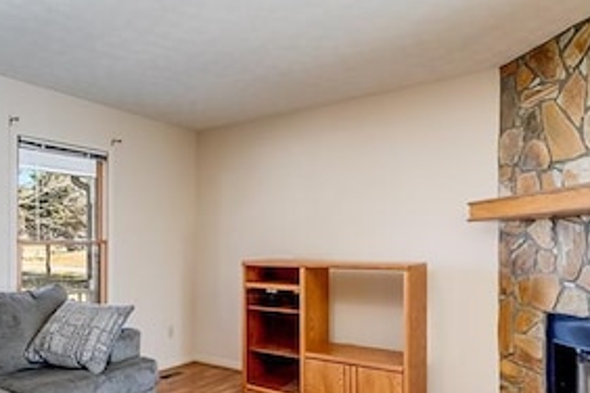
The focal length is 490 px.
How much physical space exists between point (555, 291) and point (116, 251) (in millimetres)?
3197

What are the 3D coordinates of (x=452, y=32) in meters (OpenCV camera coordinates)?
(0.84, -0.88, 2.95)

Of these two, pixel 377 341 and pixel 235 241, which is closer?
pixel 377 341

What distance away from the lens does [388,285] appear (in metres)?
3.84

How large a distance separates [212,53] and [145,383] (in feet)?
6.85

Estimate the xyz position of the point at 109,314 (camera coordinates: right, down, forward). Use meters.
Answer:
(-1.18, 0.75, 2.90)

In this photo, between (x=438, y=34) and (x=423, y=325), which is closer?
(x=438, y=34)

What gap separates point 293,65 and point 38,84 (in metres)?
1.87

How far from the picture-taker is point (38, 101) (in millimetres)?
3522

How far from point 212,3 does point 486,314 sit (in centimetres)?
263

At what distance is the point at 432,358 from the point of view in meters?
3.61

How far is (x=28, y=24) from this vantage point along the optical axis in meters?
2.58

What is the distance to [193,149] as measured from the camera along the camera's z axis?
5006 millimetres

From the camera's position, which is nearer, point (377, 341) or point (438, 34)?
point (438, 34)

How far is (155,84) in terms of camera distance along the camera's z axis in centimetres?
358

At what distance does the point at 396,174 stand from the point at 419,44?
42.7 inches

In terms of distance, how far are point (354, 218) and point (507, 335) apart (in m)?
1.39

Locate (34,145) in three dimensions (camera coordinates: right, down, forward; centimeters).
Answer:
(-197, -37, 351)

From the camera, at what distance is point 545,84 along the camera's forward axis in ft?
10.4

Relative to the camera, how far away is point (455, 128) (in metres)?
3.69

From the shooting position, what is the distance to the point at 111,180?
13.3 ft

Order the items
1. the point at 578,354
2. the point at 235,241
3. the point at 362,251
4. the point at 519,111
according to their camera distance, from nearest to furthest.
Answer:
the point at 578,354 < the point at 519,111 < the point at 362,251 < the point at 235,241

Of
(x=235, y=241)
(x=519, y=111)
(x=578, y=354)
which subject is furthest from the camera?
(x=235, y=241)
